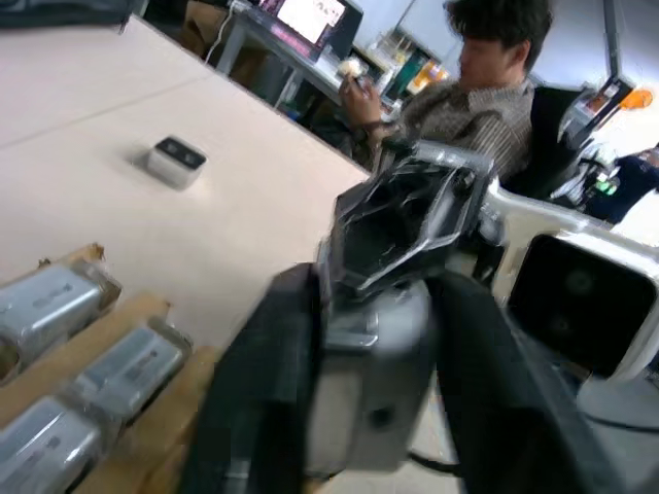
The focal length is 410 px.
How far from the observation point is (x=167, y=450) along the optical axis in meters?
0.16

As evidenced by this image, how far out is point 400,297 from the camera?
81mm

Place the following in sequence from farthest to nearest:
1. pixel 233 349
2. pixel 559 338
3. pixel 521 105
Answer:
pixel 521 105 → pixel 559 338 → pixel 233 349

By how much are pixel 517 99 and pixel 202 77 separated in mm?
715

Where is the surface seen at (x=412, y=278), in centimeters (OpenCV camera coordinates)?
(1.7, 0.6, 8.3)

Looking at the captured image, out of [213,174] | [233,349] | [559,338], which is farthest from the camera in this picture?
[213,174]

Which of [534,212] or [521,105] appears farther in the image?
[521,105]

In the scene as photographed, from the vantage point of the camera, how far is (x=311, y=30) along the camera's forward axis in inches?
56.16

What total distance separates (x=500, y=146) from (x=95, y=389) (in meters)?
0.95

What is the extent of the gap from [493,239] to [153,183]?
30.0 cm

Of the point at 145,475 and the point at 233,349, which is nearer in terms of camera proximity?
the point at 233,349

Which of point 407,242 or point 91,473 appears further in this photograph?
point 91,473

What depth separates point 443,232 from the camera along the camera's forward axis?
0.09 metres

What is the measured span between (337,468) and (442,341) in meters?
0.04

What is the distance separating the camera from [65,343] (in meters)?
0.17

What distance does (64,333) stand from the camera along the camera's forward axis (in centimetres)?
17.3

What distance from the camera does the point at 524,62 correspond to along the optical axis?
915 millimetres

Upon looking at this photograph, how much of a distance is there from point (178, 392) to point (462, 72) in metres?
1.02

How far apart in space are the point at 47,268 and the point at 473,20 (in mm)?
950

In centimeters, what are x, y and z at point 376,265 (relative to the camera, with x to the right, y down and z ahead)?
(0.9, 0.3, 8.0)

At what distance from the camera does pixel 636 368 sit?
0.12 metres

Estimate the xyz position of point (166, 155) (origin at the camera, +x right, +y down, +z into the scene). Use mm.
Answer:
(-141, -81, 352)

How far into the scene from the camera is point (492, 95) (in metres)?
0.95
